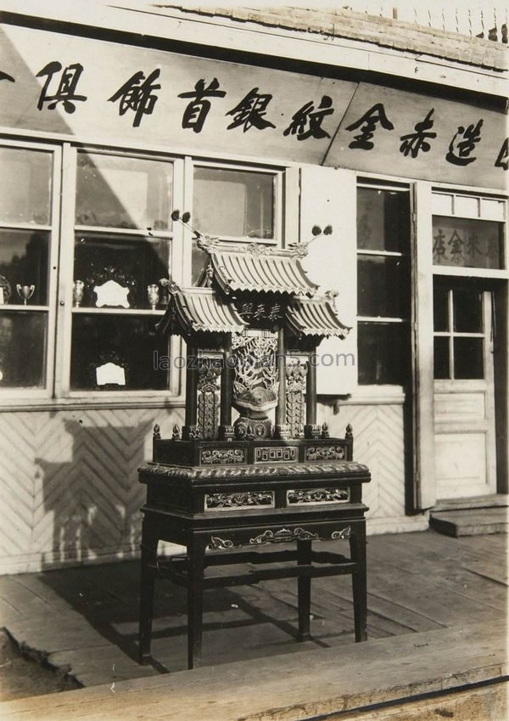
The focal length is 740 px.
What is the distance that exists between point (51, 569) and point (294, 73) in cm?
462

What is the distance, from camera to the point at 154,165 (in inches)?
256

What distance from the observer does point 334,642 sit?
4.22 m

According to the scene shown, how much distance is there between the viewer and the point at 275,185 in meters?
7.02

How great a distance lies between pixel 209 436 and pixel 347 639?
1.47 m

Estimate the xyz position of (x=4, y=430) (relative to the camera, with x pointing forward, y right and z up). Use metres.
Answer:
(5.77, -1.95, -0.54)

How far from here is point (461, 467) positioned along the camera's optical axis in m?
7.90

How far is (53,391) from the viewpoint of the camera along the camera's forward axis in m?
6.00

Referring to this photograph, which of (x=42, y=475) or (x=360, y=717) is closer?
(x=360, y=717)

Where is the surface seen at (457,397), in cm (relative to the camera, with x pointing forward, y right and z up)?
(794, 219, -39)

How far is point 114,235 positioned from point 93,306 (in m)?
0.64

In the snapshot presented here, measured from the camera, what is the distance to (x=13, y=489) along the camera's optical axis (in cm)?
576

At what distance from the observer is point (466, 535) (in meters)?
7.04

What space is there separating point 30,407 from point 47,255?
1.27 metres

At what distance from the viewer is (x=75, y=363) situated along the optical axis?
6148 millimetres

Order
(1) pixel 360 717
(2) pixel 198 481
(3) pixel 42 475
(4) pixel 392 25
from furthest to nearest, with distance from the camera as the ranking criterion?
(4) pixel 392 25, (3) pixel 42 475, (2) pixel 198 481, (1) pixel 360 717

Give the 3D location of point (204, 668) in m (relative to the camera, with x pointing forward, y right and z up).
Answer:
(3.28, -0.22, -1.37)

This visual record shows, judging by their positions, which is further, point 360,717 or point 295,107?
point 295,107

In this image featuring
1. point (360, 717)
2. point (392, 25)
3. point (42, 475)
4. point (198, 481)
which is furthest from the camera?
point (392, 25)

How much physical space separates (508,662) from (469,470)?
4.67 meters

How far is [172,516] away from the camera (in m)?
3.75

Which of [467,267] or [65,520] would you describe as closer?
[65,520]

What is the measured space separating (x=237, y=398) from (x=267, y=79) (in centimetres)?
350
